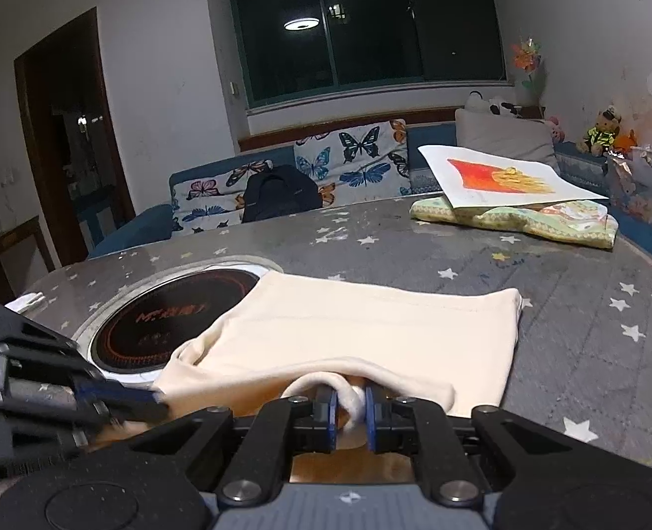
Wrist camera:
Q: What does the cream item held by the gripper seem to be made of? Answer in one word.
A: Fabric
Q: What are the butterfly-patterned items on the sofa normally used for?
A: Leaning on for comfort
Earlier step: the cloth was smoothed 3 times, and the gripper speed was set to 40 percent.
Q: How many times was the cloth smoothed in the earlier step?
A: 3 times
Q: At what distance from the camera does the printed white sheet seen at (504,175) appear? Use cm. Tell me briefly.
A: Looks like 57.1 cm.
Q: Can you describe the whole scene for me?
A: A black gripper is holding the edge of a cream cloth on a grey table covered with a star pattern. A round black plate and a white sheet with a picture of fries are also on the table. Behind it are a blue sofa with butterfly cushions, some soft toys and a dark window.
